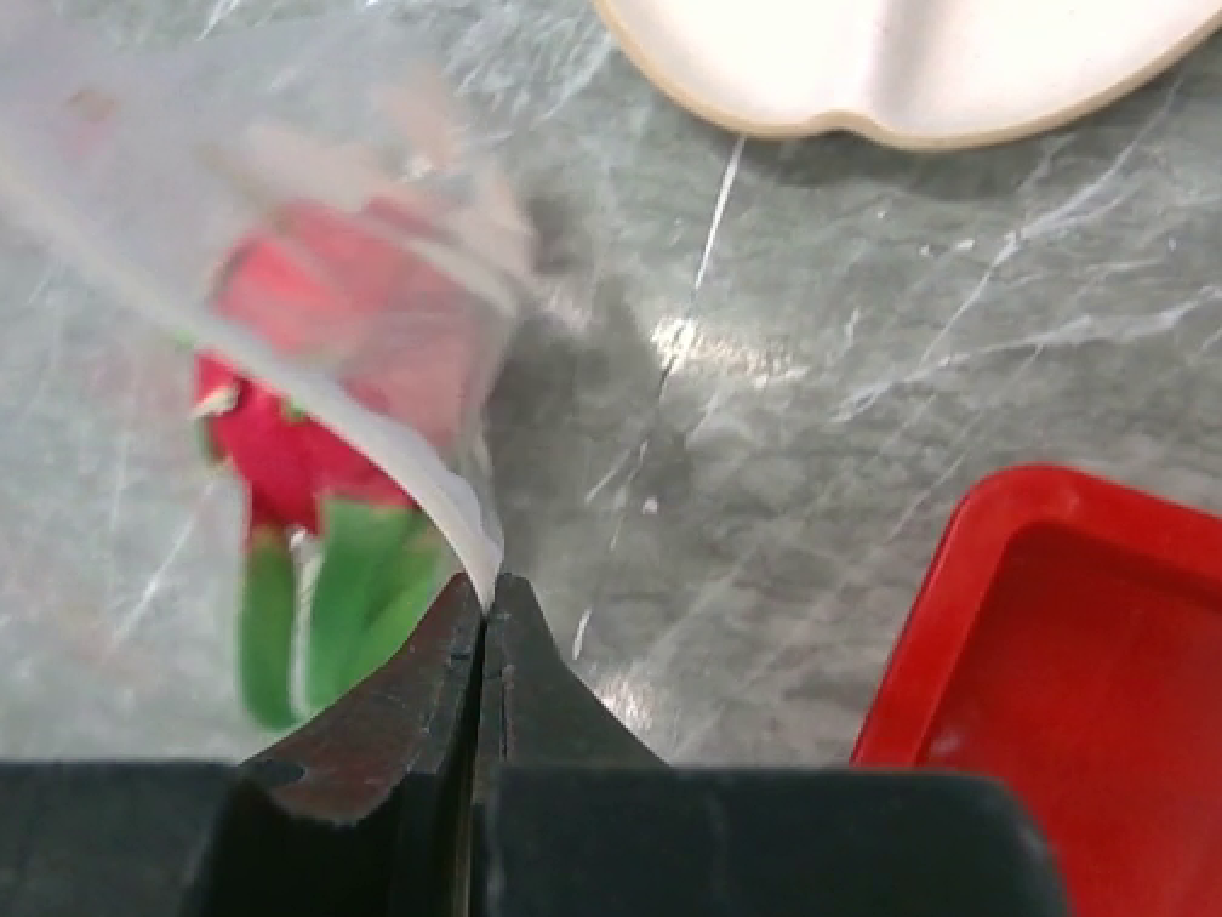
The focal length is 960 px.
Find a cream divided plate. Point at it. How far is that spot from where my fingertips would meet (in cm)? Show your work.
Where the fingertips would meet: at (489, 598), depth ≈ 14.9 cm
Cream divided plate: at (917, 25), depth ≈ 28.0 cm
Forward = object depth − fingertip depth = 28.0 − 14.9 = 13.1 cm
Right of the fingertips ≈ 12.2 cm
Down from the fingertips ≈ -15.3 cm
Straight-line distance = √(forward² + right² + down²) = √(13.1² + 12.2² + (-15.3)²) = 23.5 cm
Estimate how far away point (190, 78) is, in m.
0.398
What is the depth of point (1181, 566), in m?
0.210
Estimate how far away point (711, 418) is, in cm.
32.4
